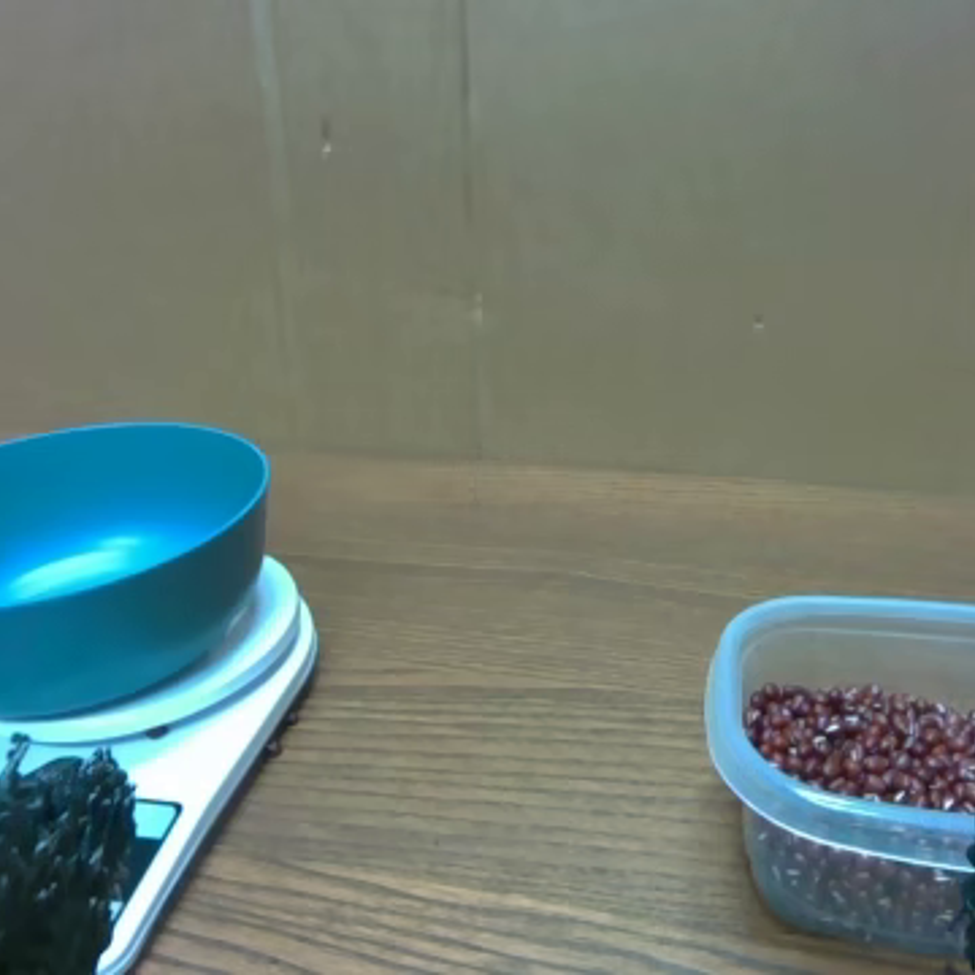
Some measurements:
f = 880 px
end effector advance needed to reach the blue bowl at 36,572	28.5 centimetres
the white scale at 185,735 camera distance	34.6 centimetres
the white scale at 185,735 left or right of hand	left
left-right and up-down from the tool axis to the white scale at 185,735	left: 15.0 centimetres and down: 16.3 centimetres
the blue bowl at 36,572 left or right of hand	left
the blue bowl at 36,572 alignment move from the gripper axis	left: 25.0 centimetres and down: 13.9 centimetres
